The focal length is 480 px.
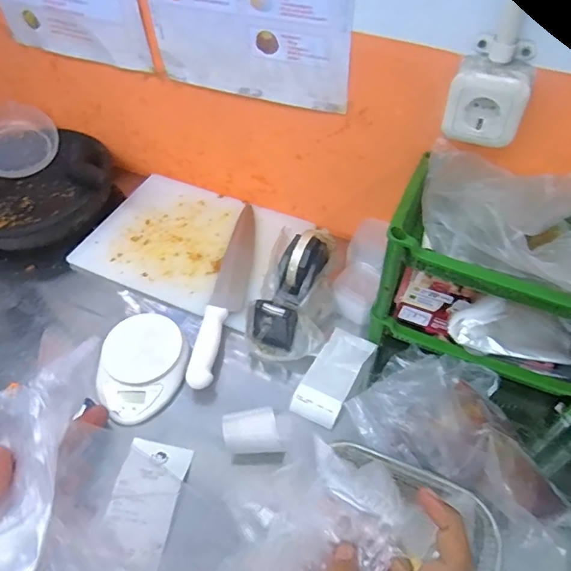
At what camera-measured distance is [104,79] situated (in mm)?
809

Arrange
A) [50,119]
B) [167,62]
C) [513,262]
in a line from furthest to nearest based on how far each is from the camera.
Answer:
[50,119] > [167,62] > [513,262]

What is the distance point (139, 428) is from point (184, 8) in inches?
22.02

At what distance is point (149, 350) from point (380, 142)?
430 mm

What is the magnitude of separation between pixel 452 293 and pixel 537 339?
0.411ft

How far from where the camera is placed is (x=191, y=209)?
0.860 metres

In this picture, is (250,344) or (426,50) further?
(250,344)

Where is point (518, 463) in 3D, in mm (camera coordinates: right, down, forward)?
(258, 197, 529)

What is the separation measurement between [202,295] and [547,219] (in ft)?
1.566

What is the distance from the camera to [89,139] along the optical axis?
35.31 inches

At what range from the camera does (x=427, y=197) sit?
23.29 inches

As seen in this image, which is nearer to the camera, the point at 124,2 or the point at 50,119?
the point at 124,2

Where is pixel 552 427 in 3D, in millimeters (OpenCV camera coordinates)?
(357, 190, 639)

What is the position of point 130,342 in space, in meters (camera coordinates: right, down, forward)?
(-0.215, 0.080, 0.664)

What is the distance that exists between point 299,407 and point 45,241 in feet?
1.702

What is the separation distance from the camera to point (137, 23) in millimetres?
697

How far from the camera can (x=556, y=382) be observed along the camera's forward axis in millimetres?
588

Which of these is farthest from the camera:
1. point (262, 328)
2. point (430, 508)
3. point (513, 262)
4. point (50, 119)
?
point (50, 119)

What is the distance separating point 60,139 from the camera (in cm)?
90.2

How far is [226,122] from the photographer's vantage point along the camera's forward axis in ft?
2.511

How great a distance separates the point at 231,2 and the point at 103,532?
0.650 m

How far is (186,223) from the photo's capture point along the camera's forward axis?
2.734 feet

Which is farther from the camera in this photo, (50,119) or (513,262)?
(50,119)
